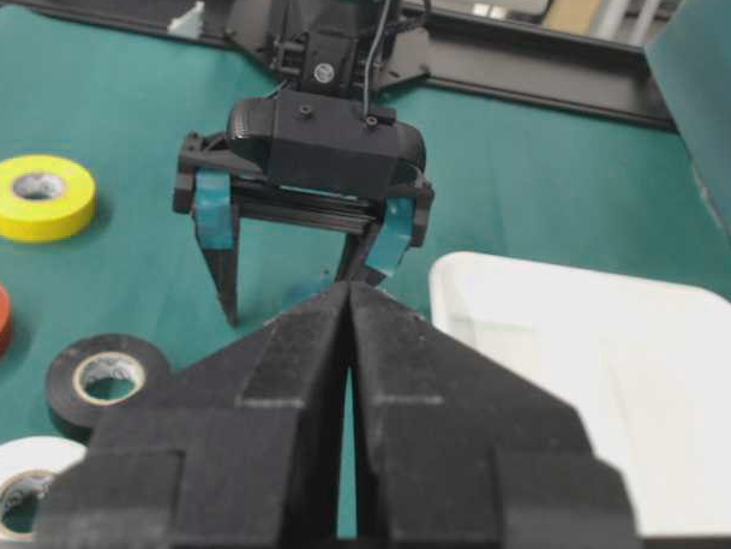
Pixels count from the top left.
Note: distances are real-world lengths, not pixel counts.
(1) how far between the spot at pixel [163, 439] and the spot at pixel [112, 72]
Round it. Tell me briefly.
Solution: roughly 65 cm
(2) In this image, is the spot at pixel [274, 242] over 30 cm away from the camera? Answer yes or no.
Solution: Yes.
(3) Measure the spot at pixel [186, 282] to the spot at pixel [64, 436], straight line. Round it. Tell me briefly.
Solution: About 13 cm apart.
